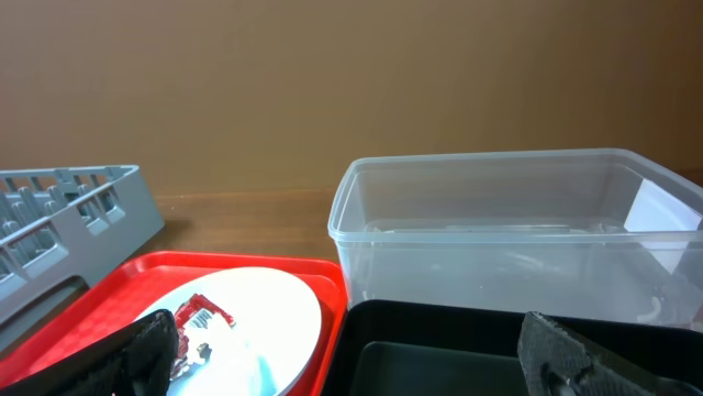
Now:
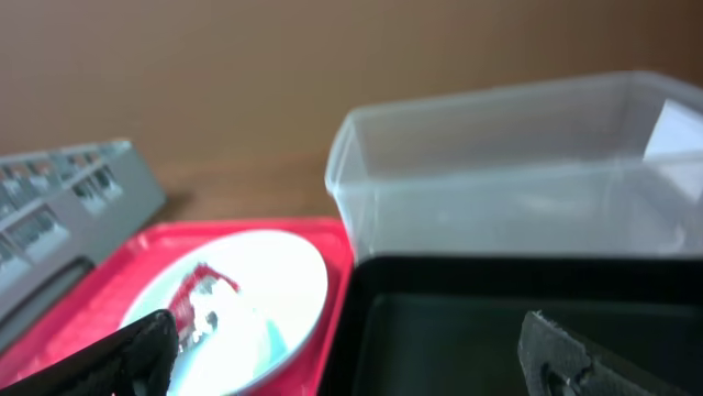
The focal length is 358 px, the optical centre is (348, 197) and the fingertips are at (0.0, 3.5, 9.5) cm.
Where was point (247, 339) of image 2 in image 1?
[239, 374]
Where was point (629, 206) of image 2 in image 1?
[611, 274]
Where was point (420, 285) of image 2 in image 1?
[410, 333]
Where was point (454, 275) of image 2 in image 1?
[443, 326]
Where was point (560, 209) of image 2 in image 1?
[546, 272]
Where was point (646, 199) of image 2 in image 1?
[626, 269]
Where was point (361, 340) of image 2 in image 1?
[351, 384]
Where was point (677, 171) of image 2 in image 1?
[654, 245]
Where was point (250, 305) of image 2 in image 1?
[244, 340]
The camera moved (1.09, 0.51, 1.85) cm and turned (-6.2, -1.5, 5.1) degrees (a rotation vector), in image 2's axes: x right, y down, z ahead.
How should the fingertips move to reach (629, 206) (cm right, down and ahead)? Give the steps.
Same point in image 1: (611, 274)
Lens distortion: small
With the camera's turn undone = (611, 274) rotated by (6.2, 1.5, -5.1) degrees = (626, 211)
Parallax in y = 211 - 206 = 5 px, too small to triangulate
Estimated depth ~ 25.9 cm
Right of the camera ~ 20.7 cm
Down from the camera ~ 0.7 cm
From the fingertips = (right, down, depth) - fingertips = (20.7, 0.7, 25.9) - (0.0, 3.5, 9.5) = (20.7, -2.8, 16.4) cm
Is that point where the fingertips would close? no
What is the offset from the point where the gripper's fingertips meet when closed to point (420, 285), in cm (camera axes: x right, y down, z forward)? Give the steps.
Same point in image 1: (410, 333)
Lens distortion: small
With the camera's turn undone = (410, 333) rotated by (6.2, 1.5, -5.1) degrees = (427, 285)
Parallax in x = 427 - 420 = 7 px, too small to triangulate
Estimated depth ~ 30.2 cm
Right of the camera = (x - centre x) * depth / focal length = (420 - 348) * 30.2 / 358 = 6.1 cm
Down from the camera = (y - centre y) * depth / focal length = (285 - 197) * 30.2 / 358 = 7.4 cm
From the fingertips = (right, down, depth) - fingertips = (6.1, 7.4, 30.2) - (0.0, 3.5, 9.5) = (6.1, 3.9, 20.7) cm
Is that point where the fingertips would close? no
